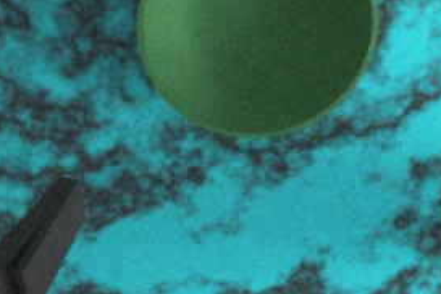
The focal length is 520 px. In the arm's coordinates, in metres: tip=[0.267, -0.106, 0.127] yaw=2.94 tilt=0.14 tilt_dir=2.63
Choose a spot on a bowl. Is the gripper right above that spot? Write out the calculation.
Bowl: at (257, 23)
Spot straight below the gripper: (235, 28)
Offset right in the image ≈ 0.012 m
Offset up in the image ≈ 0.002 m
Image right, in the arm's axes = (cos(yaw), sin(yaw)) = (cos(2.94), sin(2.94)) = (-0.980, 0.200)
Image up, in the arm's axes = (-sin(yaw), cos(yaw)) = (-0.200, -0.980)
Move = offset right · image right + offset up · image up = 0.012 · (-0.980, 0.200) + 0.002 · (-0.200, -0.980) = (-0.012, 0.000) m
New position = tip + move = (0.267, -0.106) + (-0.012, 0.000) = (0.255, -0.106) m
Distance to move = √((-0.012)² + 0.000²) = 0.012 m
Lined up (within 0.02 m)? 0.012 < 0.02, so yes
